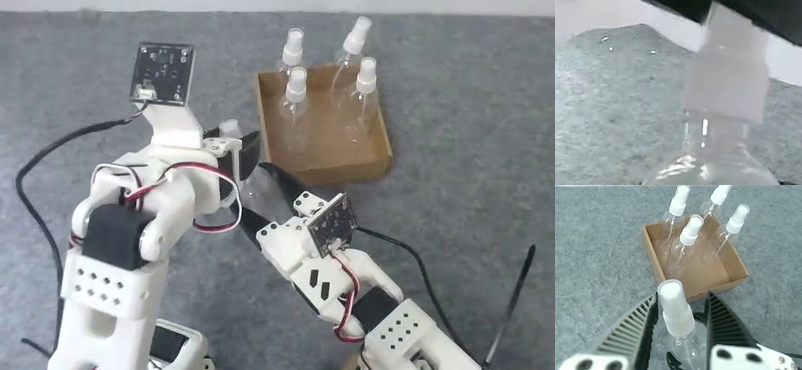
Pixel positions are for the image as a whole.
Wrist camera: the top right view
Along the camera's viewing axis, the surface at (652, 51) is 61.5 centimeters out.
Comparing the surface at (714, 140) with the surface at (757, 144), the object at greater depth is the surface at (757, 144).
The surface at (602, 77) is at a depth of 54.0 centimeters.
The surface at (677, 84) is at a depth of 52.4 centimeters.
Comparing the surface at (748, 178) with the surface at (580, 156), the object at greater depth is the surface at (580, 156).
